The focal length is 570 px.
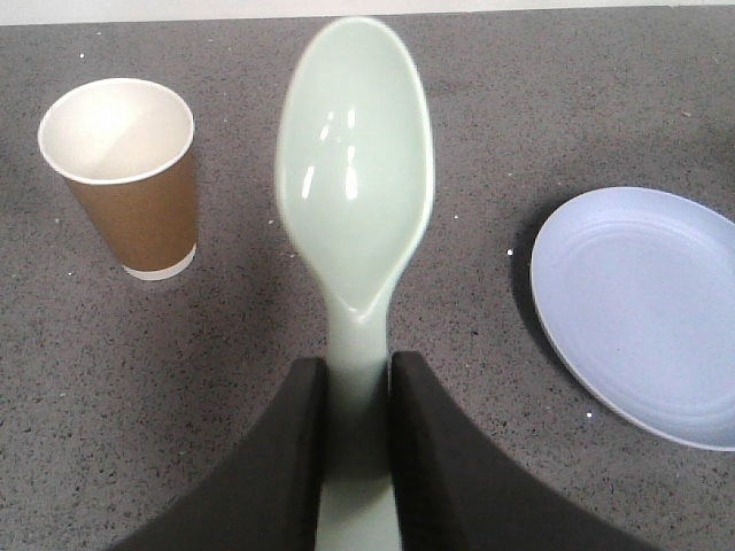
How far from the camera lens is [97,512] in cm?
34.3

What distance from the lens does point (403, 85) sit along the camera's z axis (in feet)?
0.390

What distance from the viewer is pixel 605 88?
0.619 meters

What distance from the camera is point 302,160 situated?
0.121m

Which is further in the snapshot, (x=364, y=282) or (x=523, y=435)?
(x=523, y=435)

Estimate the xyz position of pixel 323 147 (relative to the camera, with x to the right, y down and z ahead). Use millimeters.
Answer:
(-7, -22, 121)

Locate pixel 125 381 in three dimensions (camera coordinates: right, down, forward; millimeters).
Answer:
(-156, 91, 388)

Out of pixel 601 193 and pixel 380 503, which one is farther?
pixel 601 193

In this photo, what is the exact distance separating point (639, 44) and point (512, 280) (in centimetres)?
39.4

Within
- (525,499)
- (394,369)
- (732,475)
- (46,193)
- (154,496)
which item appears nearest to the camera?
(525,499)

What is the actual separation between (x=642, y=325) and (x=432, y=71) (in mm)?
329

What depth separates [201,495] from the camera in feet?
0.228

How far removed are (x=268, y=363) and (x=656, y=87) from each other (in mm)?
521

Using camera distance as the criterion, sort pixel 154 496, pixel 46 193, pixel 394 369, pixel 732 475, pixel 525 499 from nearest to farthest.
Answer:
pixel 525 499
pixel 394 369
pixel 154 496
pixel 732 475
pixel 46 193

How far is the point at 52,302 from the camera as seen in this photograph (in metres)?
0.415

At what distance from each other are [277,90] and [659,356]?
41.3 cm

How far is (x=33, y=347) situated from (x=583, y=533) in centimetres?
41.7

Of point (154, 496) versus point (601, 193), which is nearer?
point (154, 496)

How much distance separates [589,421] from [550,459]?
43mm

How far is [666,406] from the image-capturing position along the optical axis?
16.18 inches

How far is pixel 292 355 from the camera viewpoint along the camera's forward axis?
1.347 ft

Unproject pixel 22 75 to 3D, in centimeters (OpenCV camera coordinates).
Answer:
(-31.6, -16.5, 54.1)

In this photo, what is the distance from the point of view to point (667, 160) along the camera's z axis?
56.5 centimetres
